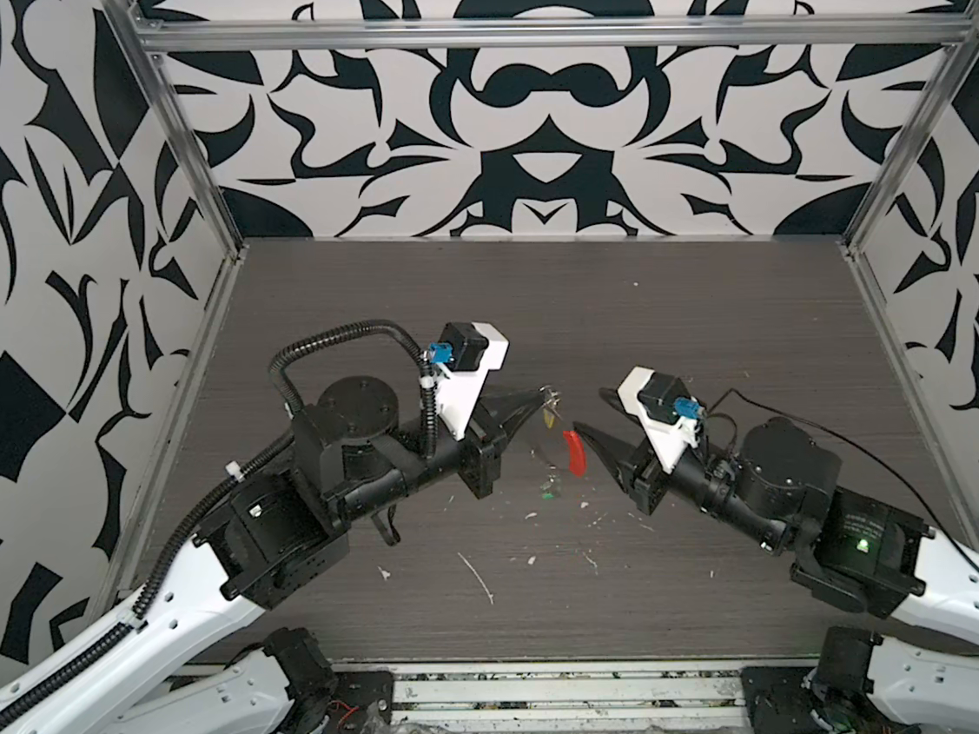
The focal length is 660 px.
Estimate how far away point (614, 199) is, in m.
1.212
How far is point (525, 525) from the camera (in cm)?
89.4
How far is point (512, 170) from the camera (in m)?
1.156
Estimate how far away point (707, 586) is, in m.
0.844
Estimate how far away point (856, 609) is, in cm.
49.7
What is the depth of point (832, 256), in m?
1.234
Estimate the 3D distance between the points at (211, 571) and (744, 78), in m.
0.968
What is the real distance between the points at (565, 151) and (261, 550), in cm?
84.8
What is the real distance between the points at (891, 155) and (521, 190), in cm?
63.6
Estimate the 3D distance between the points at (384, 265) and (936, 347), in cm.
94.3
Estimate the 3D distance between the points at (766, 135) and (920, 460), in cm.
56.4
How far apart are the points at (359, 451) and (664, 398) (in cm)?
23.2
